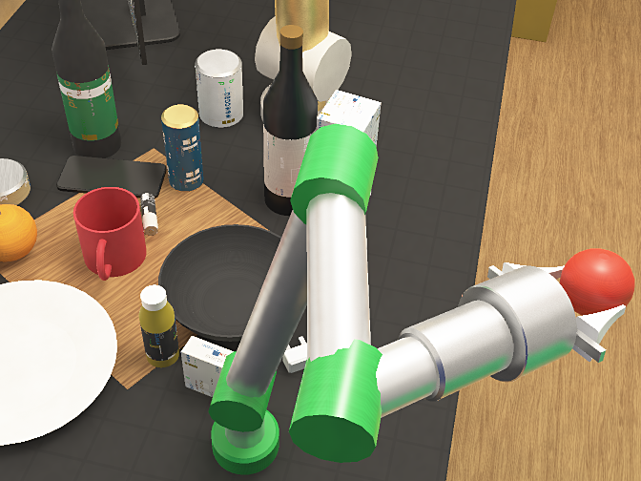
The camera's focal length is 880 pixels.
**Question:** Please tell me the depth of the bottle at (287,122) as seen from the camera.
**Answer:** ~1199mm

**Question:** How far does the camera sit from the mug at (111,245)?
**Answer:** ~1190mm

**Question:** How far is the point at (338,424) from where the picture was taken?
**Answer:** ~592mm

**Question:** What's the depth to the point at (297,101)?
**Answer:** ~1187mm

**Question:** Could you tell me how far apart the mug at (111,245) and the point at (570,252) really are?
**Answer:** ~1627mm

**Question:** Check which of the point at (570,252) and the point at (57,137) is farther from the camera.
**Answer:** the point at (570,252)

**Question:** Report the depth value at the point at (204,68).
**Answer:** ~1393mm

